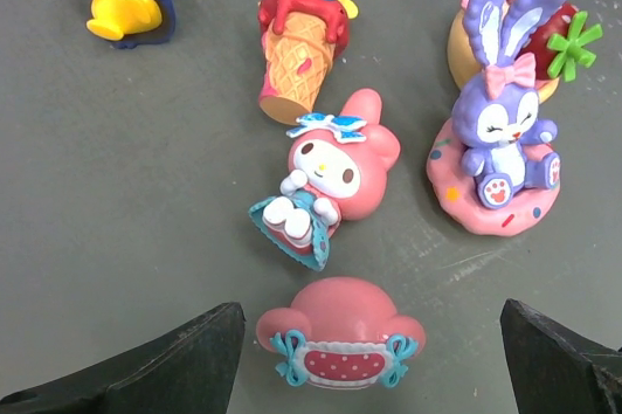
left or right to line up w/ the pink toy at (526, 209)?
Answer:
Should be right.
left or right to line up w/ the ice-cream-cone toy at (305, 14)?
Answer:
Should be left.
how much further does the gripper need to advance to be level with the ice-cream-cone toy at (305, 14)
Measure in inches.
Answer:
The ice-cream-cone toy at (305, 14): 4.5 inches.
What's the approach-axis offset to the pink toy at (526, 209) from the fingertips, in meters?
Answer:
0.064 meters along the approach axis.
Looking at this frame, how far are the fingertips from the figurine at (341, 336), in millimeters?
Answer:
Around 12 millimeters to the figurine at (341, 336).
